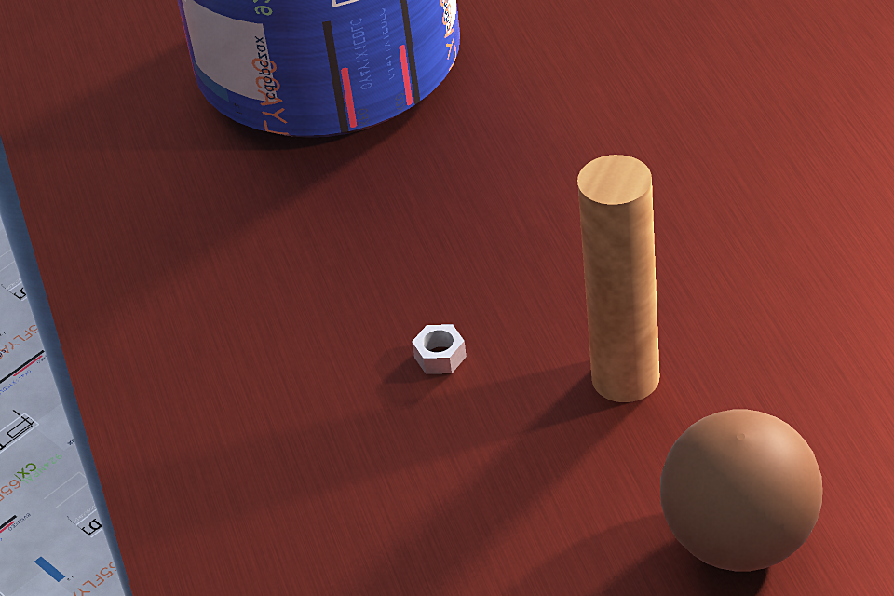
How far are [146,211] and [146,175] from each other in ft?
0.06

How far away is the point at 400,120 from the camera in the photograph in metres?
0.69

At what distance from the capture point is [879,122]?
670 millimetres

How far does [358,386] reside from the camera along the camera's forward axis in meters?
0.61

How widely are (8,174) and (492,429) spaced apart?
0.29 meters

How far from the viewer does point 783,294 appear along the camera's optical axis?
2.040ft

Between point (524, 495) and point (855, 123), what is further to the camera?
point (855, 123)

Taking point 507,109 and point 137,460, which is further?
point 507,109

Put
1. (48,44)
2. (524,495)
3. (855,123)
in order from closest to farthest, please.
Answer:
(524,495) < (855,123) < (48,44)

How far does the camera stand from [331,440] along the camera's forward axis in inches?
23.58

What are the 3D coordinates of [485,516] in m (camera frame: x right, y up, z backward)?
(0.010, -0.058, -0.575)

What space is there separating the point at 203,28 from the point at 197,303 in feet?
0.29

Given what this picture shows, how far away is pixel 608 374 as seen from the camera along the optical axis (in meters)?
0.59

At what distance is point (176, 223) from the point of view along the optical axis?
0.67m

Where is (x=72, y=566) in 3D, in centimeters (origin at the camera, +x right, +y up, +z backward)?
(-41.5, -29.8, -241.8)

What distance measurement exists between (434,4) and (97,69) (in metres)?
0.12

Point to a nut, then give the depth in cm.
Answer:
(438, 340), 61.8 cm

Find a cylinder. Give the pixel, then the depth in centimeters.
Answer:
[619,276], 56.4 centimeters

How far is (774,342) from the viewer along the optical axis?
60.9 cm
